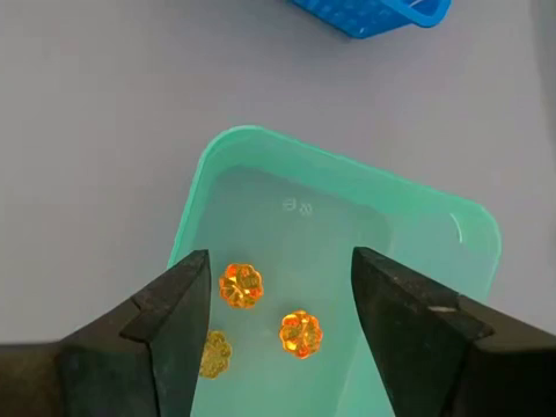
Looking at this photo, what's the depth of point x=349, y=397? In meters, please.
Approx. 0.215 meters.
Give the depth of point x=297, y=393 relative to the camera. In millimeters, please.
Approx. 209 millimeters.
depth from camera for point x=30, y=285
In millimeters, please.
Approx. 178 millimeters.
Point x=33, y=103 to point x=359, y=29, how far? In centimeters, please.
Approx. 16.9 centimeters.
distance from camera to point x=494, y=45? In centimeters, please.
Approx. 23.1 centimeters.
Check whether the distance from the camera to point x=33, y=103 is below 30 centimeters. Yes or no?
Yes.
